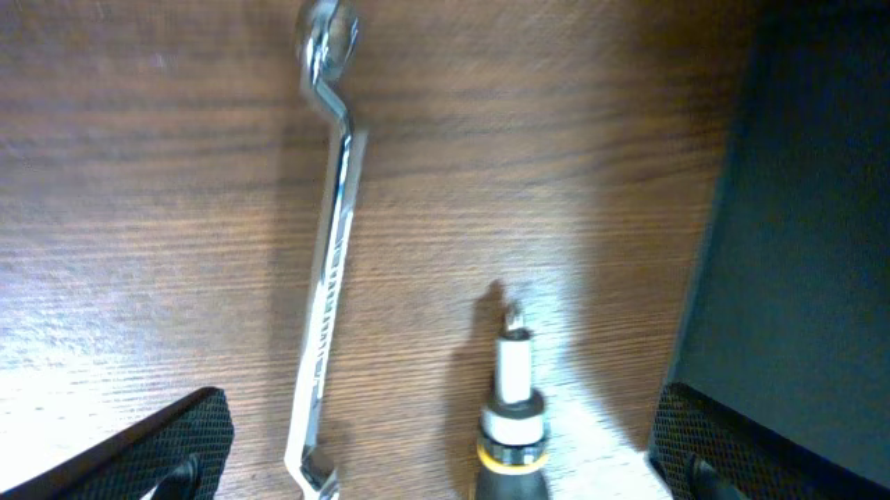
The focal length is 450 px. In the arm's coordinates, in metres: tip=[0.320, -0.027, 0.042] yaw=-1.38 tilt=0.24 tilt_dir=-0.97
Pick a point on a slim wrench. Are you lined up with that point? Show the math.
Slim wrench: pixel (328, 20)
Going straight down, the gripper lands at: (404, 294)
Error right in the picture ~ -0.017 m
Error up in the picture ~ 0.079 m
Picture right, in the arm's axes = (cos(yaw), sin(yaw)) = (cos(-1.38), sin(-1.38)) = (0.190, -0.982)
Picture up, in the arm's axes = (-sin(yaw), cos(yaw)) = (0.982, 0.190)
Move = error right * picture right + error up * picture up = -0.017 * (0.190, -0.982) + 0.079 * (0.982, 0.190) = (0.074, 0.032) m
New position = tip + move = (0.320, -0.027) + (0.074, 0.032) = (0.394, 0.005) m
Distance to move = sqrt(0.074**2 + 0.032**2) = 0.081 m
Lined up (within 0.02 m)? 0.081 >= 0.02, so no
